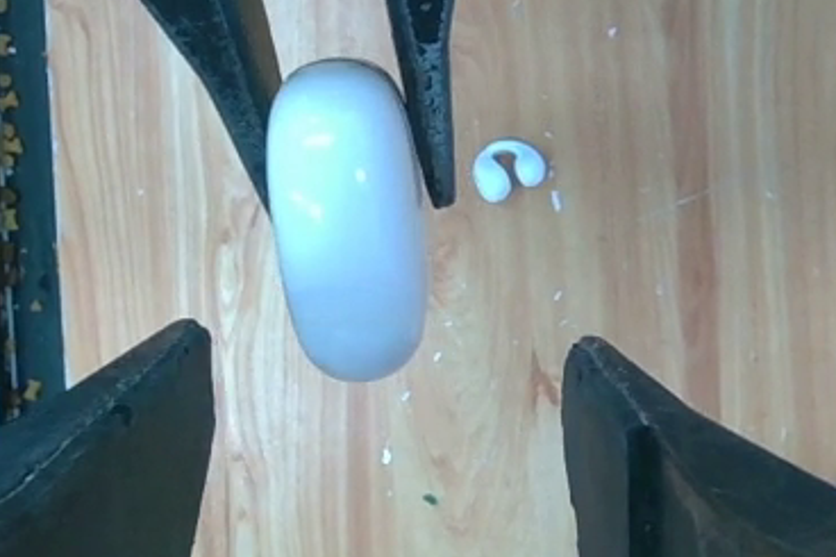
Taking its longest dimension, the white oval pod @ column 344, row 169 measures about 2.0 inches.
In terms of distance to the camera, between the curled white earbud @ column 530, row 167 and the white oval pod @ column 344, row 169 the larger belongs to the curled white earbud.
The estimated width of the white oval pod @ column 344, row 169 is 0.9 inches.
